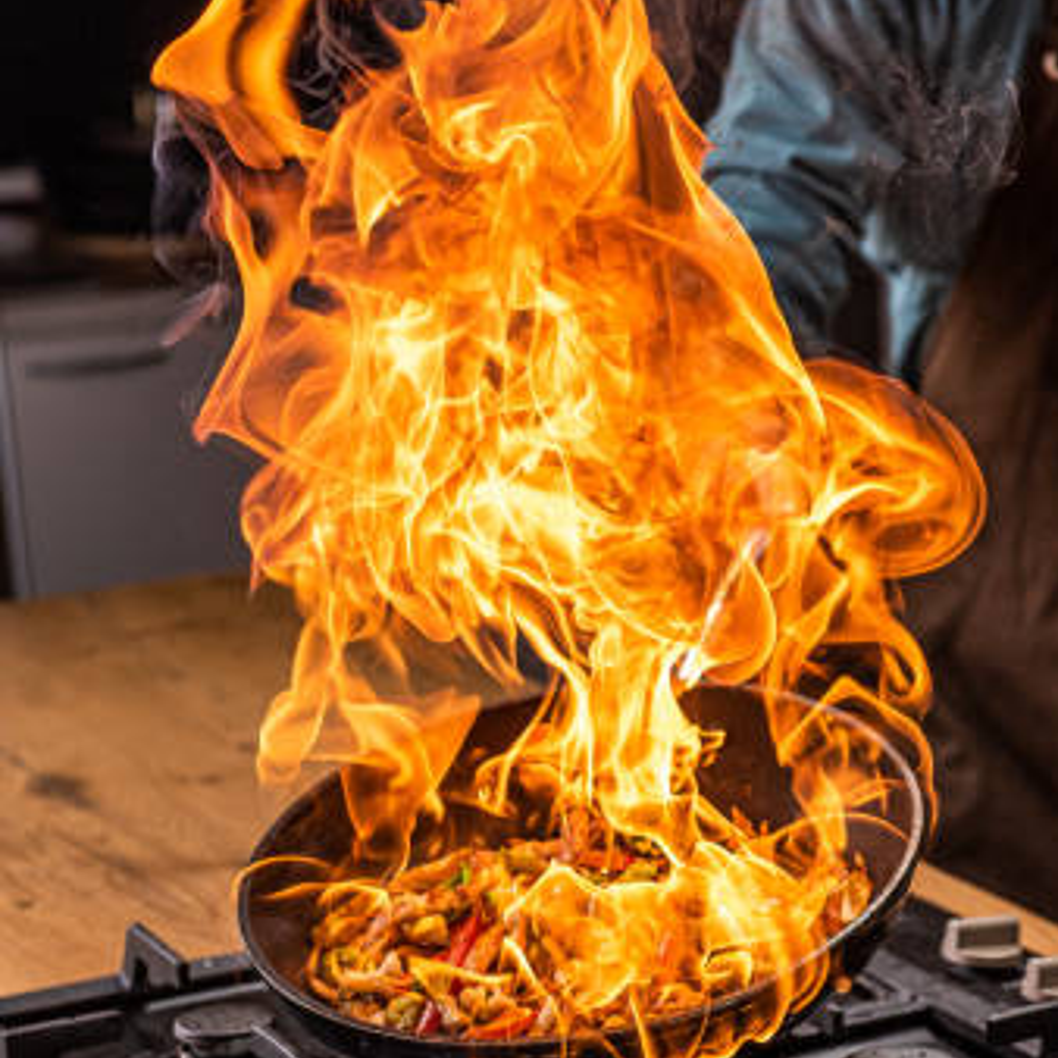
<question>How far back from the lens is the point at 981,139?</question>
<answer>1.93 m.</answer>
<question>How far back from the lens is the point at 549,586?</question>
<answer>1.54 m.</answer>
<question>How far back from the lens is the frying pan?</question>
<answer>1.36 m.</answer>
<question>How far back from the lens is the point at 724,943?</question>
<answer>1.44 m.</answer>
<question>How far back from the lens is the point at 762,367?</question>
<answer>1.60 m.</answer>
<question>How far from the point at 724,943 is the frying pan at 546,1053?</question>
<answer>0.11 m.</answer>
<question>Please give distance of the point at 762,367 from the point at 981,139.</question>
<answer>0.37 m.</answer>
